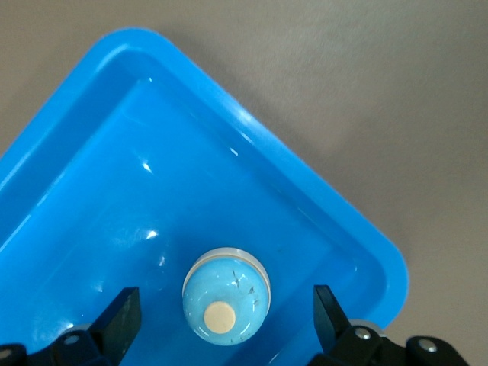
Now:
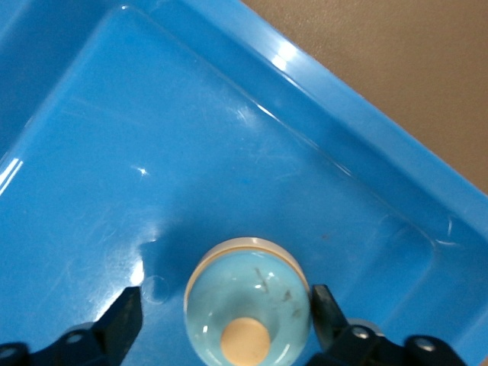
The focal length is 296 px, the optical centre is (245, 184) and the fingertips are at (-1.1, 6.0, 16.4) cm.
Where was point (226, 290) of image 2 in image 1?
[211, 283]
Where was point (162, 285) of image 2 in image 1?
[162, 277]
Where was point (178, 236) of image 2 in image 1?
[180, 242]
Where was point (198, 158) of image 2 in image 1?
[197, 190]
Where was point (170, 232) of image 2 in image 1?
[175, 239]
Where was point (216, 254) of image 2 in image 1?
[207, 258]
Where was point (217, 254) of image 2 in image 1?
[208, 258]
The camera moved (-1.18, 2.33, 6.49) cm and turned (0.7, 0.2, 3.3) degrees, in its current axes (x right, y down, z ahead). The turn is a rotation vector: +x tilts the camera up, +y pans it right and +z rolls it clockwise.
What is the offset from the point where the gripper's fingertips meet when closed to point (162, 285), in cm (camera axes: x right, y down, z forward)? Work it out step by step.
In image 1: (162, 277)
Lens distortion: small
Corrected for the turn = (162, 277) rotated by (-0.7, -0.2, -3.3) degrees = (166, 286)
Disparity in x = 166 - 162 = 4 px, too small to triangulate
Depth ≈ 16.3 cm
Right of the camera = (x - centre x) * depth / focal length = (162 - 245) * 16.3 / 296 = -4.6 cm
Down from the camera = (y - centre y) * depth / focal length = (285 - 184) * 16.3 / 296 = 5.6 cm
From the fingertips = (right, down, depth) - fingertips = (-4.6, 5.6, 16.3) - (-1.1, 6.0, 16.4) = (-3.5, -0.4, -0.1) cm
Would the fingertips close on that exact spot? maybe
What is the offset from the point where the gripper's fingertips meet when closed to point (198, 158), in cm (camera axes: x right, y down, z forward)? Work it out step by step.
In image 1: (197, 190)
Lens distortion: small
Corrected for the turn = (197, 190) rotated by (-0.7, -0.2, -3.3) degrees = (196, 196)
Disparity in y = 196 - 158 = 38 px
Pixels from centre = 196 - 184 = 12 px
Depth = (focal length * move down - pixels from centre * move ahead) / disparity = (296 * 2.33 - 12 * 6.49) / 38 = (689.68 - 77.88) / 38 = 611.8 / 38 = 16.1 cm
Right of the camera = (x - centre x) * depth / focal length = (198 - 245) * 16.1 / 296 = -2.6 cm
Down from the camera = (y - centre y) * depth / focal length = (158 - 184) * 16.1 / 296 = -1.4 cm
From the fingertips = (right, down, depth) - fingertips = (-2.6, -1.4, 16.1) - (-1.1, 6.0, 16.4) = (-1.5, -7.4, -0.3) cm
Would the fingertips close on that exact spot? no
